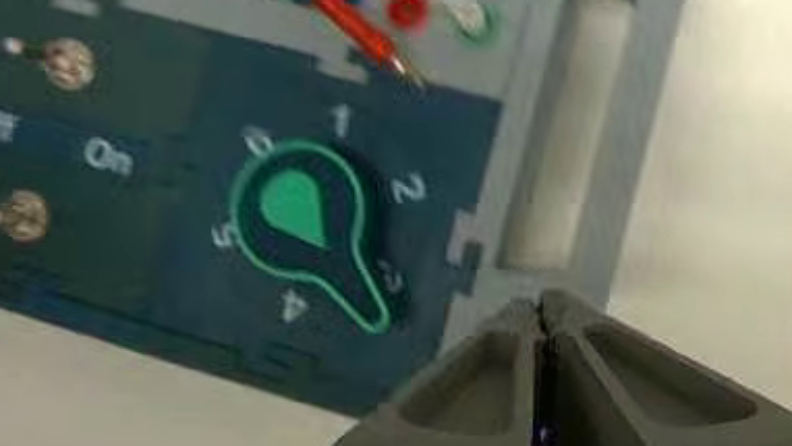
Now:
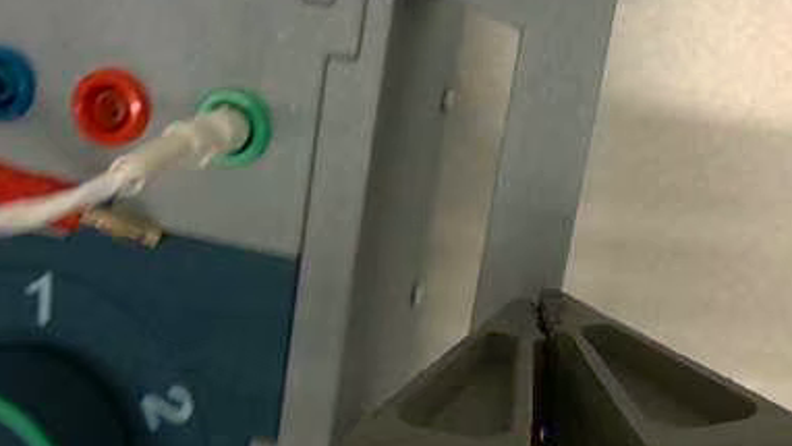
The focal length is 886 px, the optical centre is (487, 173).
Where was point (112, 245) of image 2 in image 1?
[395, 84]
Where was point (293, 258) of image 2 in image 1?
[499, 102]
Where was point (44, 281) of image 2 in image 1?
[342, 109]
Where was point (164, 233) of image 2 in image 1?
[426, 82]
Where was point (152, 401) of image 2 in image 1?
[399, 184]
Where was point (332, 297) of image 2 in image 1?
[520, 124]
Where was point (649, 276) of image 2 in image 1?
[689, 212]
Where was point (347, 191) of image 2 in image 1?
[536, 64]
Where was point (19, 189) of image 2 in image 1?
[368, 31]
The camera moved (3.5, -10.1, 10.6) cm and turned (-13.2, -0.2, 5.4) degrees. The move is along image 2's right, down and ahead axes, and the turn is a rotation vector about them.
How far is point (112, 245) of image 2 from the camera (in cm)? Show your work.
In image 1: (395, 84)
Lens distortion: small
Corrected for the turn = (395, 84) rotated by (13.2, 0.2, -5.4) degrees = (375, -121)
Parallax in y = -121 - 245 = -366 px
Pixels from centre = -121 - 173 = -294 px
Depth = (focal length * move down - pixels from centre * move ahead) / parallax = (886 * (-10.1) - (-294) * 10.6) / (-366) = (-8948.6 - (-3116.4)) / (-366) = -5832.2 / (-366) = 15.9 cm
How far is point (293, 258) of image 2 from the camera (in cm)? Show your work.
In image 1: (499, 102)
Lens distortion: small
Corrected for the turn = (499, 102) rotated by (13.2, 0.2, -5.4) degrees = (486, -112)
Parallax in y = -112 - 258 = -370 px
Pixels from centre = -112 - 173 = -285 px
Depth = (focal length * move down - pixels from centre * move ahead) / parallax = (886 * (-10.1) - (-285) * 10.6) / (-370) = (-8948.6 - (-3021)) / (-370) = -5927.6 / (-370) = 16.0 cm
